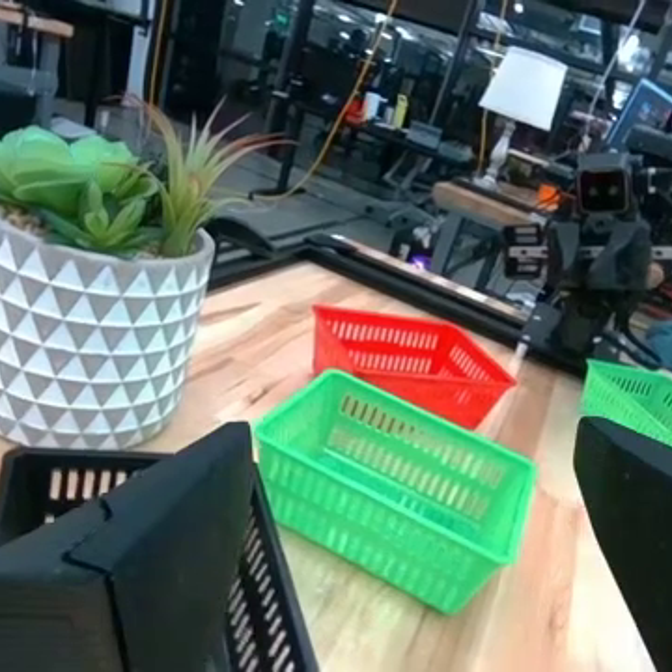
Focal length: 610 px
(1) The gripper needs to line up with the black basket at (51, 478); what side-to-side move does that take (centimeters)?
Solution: 15.0 cm to the left
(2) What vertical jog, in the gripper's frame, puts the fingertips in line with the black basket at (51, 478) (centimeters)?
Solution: 9.6 cm down
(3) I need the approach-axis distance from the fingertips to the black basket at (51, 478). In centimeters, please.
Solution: 13.9 cm
